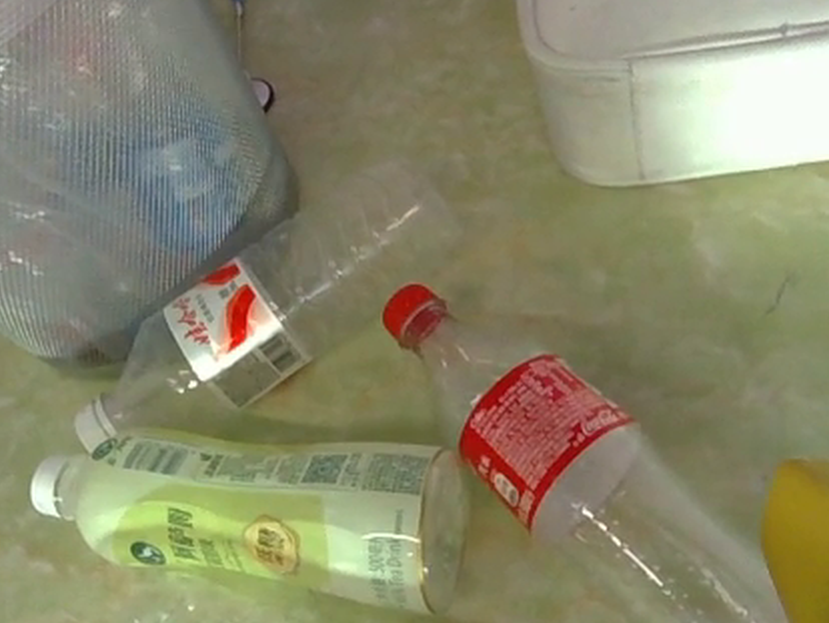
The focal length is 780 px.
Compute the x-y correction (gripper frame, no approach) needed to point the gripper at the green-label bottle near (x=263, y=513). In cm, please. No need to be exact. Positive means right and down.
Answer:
[-4, 18]
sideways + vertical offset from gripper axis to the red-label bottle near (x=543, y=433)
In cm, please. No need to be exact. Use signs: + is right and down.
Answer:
[7, 14]
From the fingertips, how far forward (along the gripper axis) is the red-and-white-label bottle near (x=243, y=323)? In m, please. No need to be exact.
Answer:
0.26
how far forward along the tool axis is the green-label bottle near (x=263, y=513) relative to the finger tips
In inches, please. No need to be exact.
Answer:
7
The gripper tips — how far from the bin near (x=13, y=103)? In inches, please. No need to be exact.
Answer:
11
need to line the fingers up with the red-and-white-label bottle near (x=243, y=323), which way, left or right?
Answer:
left
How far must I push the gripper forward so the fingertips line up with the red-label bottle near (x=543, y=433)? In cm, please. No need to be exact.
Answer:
17
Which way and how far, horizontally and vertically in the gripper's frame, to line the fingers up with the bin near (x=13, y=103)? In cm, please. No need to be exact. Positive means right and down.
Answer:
[-14, 2]
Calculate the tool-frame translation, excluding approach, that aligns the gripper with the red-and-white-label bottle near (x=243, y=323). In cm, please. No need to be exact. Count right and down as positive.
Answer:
[-6, 15]
